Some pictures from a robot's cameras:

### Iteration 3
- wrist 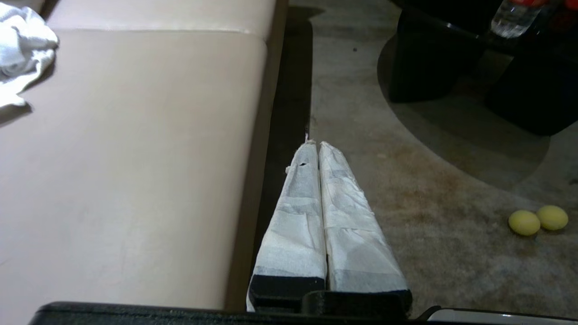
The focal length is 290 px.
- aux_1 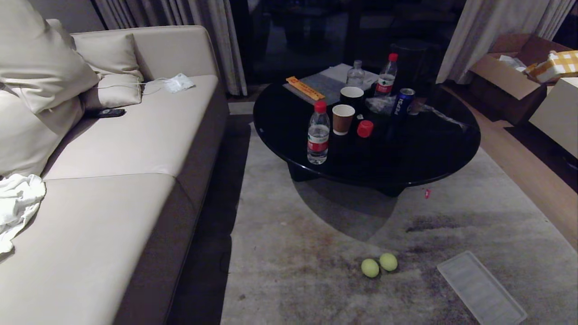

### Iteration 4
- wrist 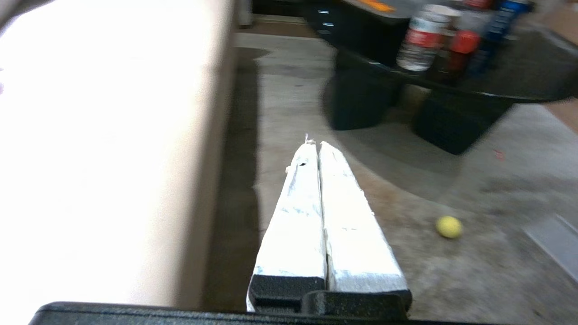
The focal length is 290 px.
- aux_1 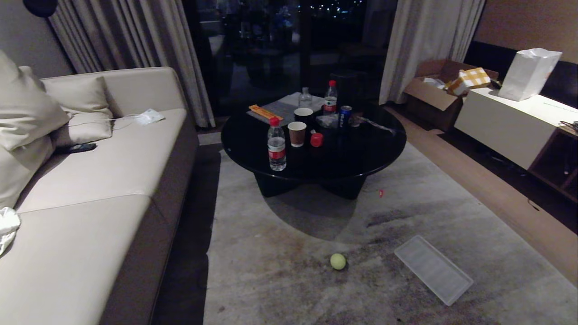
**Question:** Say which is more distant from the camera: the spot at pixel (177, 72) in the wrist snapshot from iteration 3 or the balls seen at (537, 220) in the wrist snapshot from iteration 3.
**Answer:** The balls seen at (537, 220) in the wrist snapshot from iteration 3

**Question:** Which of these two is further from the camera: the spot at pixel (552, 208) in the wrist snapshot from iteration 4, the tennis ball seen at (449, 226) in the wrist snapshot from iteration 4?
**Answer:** The spot at pixel (552, 208) in the wrist snapshot from iteration 4

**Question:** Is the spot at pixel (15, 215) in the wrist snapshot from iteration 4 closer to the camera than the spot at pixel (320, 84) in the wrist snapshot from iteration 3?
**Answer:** Yes

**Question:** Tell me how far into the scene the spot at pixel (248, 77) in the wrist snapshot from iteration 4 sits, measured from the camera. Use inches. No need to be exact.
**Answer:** About 57 inches

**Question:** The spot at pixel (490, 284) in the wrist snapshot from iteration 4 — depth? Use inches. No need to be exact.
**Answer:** About 33 inches

